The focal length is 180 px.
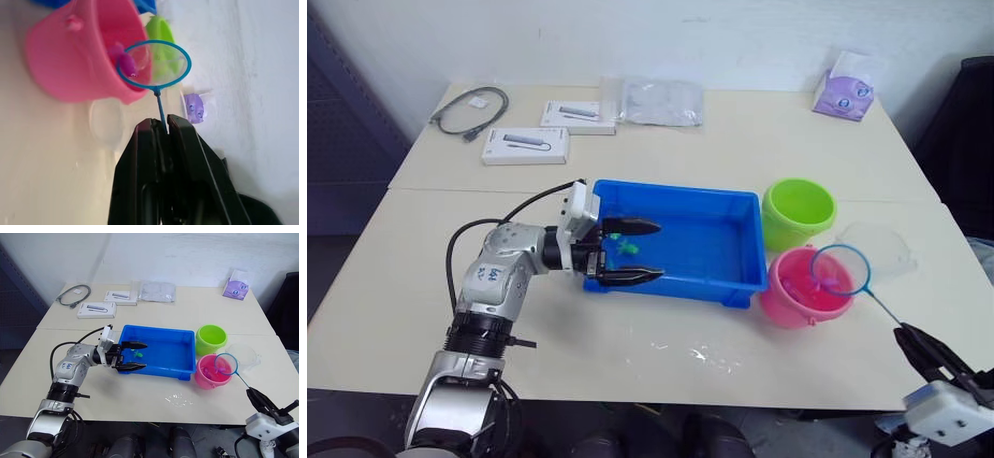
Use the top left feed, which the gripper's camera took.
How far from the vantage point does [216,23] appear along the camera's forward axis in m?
0.675

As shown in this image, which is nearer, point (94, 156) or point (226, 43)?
point (94, 156)

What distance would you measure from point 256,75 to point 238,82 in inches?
2.65

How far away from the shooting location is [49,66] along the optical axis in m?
0.169

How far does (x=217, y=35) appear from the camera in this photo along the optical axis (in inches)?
26.97

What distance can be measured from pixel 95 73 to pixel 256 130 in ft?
2.542

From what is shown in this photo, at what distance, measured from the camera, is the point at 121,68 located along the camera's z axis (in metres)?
0.170

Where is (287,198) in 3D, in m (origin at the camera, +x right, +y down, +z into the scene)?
(0.615, 0.393, 0.807)

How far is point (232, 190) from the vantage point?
60mm

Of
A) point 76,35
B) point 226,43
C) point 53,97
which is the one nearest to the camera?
point 76,35

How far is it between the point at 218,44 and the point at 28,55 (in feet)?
2.200

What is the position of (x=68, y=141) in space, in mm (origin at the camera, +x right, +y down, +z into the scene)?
(-99, 37, 221)

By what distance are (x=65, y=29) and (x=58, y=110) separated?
10.5 centimetres

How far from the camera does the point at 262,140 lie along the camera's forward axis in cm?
75.5

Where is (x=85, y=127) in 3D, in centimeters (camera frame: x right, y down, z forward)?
(-8.8, 2.2, 24.8)

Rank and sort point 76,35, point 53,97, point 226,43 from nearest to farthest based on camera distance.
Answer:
1. point 76,35
2. point 53,97
3. point 226,43

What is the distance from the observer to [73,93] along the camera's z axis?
0.609ft

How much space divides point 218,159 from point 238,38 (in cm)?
73.4

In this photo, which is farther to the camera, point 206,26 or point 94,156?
point 206,26

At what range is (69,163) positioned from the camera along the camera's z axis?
220mm

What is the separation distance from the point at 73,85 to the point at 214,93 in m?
0.667

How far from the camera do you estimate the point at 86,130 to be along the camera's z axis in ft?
0.814
